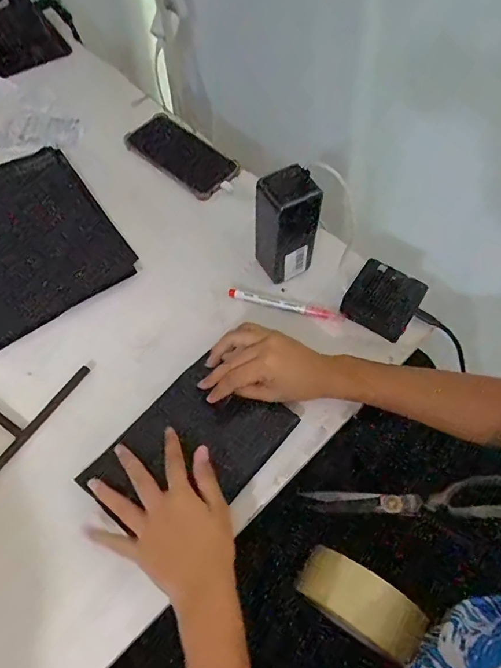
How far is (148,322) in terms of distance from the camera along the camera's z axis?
524mm

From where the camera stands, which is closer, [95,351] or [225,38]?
[95,351]

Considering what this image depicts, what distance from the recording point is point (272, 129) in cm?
98.9

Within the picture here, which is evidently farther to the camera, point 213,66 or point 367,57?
point 213,66

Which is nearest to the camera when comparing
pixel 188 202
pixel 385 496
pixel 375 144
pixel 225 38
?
pixel 385 496

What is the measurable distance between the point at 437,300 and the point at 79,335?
1.948 feet

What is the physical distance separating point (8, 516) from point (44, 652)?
121mm

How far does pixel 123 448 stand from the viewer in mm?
429

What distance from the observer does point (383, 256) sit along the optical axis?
32.54 inches

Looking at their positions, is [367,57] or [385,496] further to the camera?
[367,57]

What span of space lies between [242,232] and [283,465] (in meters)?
0.29

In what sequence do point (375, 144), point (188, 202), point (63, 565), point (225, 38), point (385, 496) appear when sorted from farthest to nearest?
point (225, 38) > point (375, 144) > point (188, 202) > point (385, 496) > point (63, 565)

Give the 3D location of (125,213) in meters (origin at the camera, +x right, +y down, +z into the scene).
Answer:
(-0.165, -0.158, 0.602)

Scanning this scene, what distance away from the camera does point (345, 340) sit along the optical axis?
0.52 m

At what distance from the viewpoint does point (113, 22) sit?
953 mm

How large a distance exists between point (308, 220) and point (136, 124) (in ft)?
1.17

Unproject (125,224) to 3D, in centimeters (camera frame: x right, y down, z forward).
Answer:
(-16.4, -14.3, 59.5)

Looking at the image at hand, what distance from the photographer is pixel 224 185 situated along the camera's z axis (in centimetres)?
62.0

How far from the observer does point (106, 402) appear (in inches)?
18.59

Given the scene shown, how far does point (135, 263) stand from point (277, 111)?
56.1cm

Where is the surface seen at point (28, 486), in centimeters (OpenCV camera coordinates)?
(-21.5, 14.8, 43.4)

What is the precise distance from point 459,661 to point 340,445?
0.23 metres

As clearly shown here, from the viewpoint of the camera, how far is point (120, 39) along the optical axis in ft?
3.21
